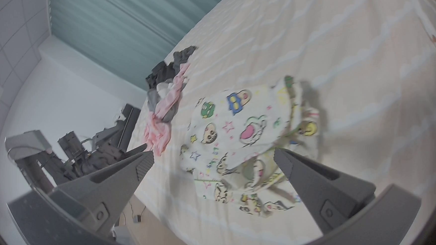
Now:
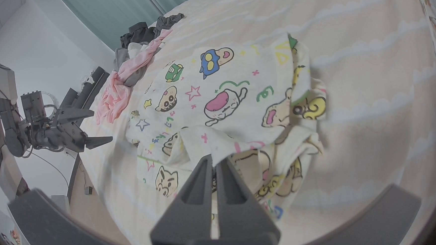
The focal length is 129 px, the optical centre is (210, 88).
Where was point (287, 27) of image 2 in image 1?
[287, 54]
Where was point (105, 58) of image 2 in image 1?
[132, 95]
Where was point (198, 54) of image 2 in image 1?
[224, 96]
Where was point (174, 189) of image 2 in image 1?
[230, 197]
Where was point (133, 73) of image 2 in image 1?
[168, 110]
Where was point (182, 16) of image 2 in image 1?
[195, 48]
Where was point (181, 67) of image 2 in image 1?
[212, 105]
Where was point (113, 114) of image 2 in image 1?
[160, 148]
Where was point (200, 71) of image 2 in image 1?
[229, 109]
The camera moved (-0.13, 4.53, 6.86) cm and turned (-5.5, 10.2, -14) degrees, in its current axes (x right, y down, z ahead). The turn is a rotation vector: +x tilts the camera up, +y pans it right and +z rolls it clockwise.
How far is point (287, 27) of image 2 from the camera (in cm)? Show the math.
Same point in image 1: (287, 54)
Lens distortion: too large to triangulate
Estimated depth ~ 19.0 cm
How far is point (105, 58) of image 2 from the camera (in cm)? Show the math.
Same point in image 1: (132, 95)
Lens distortion: too large to triangulate
Estimated depth ~ 207.8 cm
